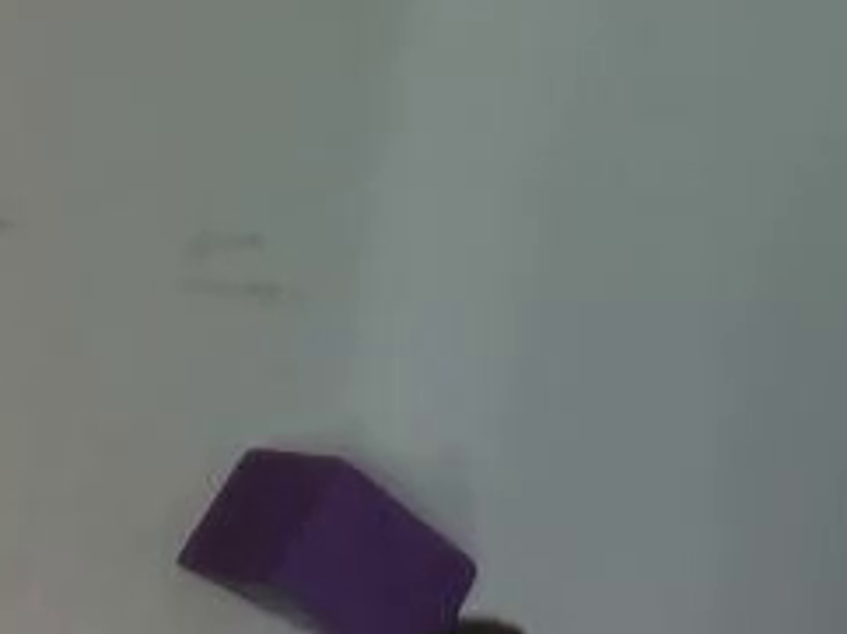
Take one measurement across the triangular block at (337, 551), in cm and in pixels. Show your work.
Actual span ≈ 3.2 cm
Edge pixels: (299, 626), (375, 480)
Span in pixels = sqrt((375 - 299)^2 + (626 - 480)^2) = 165 px
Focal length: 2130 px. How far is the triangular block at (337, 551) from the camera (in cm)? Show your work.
Depth = focal length * actual span / span in pixels = 2130 * 3.2 / 165 = 41.3 cm
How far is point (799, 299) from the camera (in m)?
0.479
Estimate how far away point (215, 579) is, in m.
0.438
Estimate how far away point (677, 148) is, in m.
0.497
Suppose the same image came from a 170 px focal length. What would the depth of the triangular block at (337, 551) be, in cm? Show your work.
Depth = focal length * actual span / span in pixels = 170 * 3.2 / 165 = 3.3 cm
